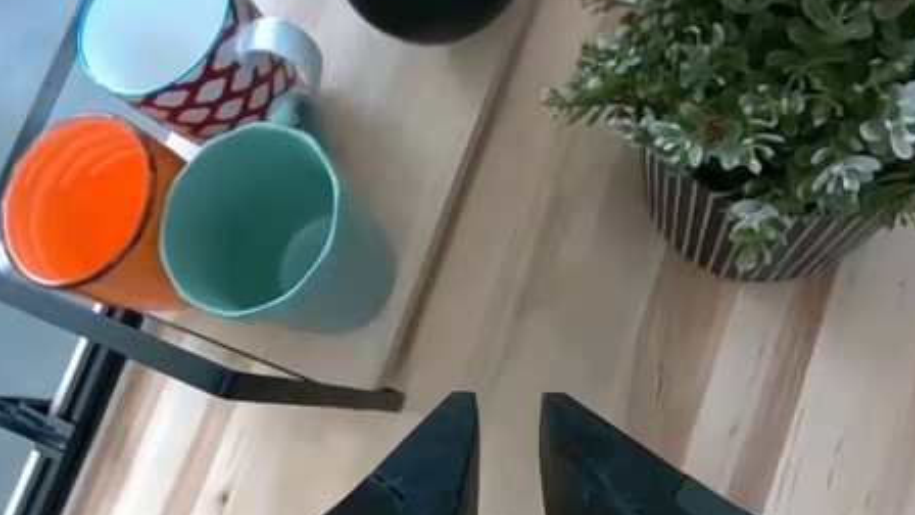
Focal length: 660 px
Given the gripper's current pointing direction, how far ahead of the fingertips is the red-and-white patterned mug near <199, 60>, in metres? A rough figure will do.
The red-and-white patterned mug near <199, 60> lies ahead of the gripper tips, along the gripper axis, by 0.22 m.
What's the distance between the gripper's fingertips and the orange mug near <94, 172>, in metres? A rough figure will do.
The orange mug near <94, 172> lies roughly 0.30 m from the fingertips.
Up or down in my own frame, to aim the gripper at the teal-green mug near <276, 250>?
In the gripper's own frame, the vertical direction toward the teal-green mug near <276, 250> is down.
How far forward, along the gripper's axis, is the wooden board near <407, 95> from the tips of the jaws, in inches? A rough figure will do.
The forward distance from the fingertips along the tool axis to the wooden board near <407, 95> is 12 in.
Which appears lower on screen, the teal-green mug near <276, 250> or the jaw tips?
In the camera image, the jaw tips appear lower than the teal-green mug near <276, 250>.
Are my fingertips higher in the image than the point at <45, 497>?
Yes.
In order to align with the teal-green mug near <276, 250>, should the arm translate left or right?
Relative to the end effector, the teal-green mug near <276, 250> falls on the left.
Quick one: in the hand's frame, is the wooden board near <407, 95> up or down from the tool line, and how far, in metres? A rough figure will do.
The gripper's vertical error to the wooden board near <407, 95>, expressed in its own frame, is 0.04 m up.
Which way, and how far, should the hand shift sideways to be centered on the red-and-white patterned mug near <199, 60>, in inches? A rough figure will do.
Compared with the fingertips, the red-and-white patterned mug near <199, 60> sits off to the side by 5 in left.
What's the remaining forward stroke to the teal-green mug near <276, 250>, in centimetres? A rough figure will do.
For the fingertips to be even with the teal-green mug near <276, 250>, the arm must advance 26 cm.
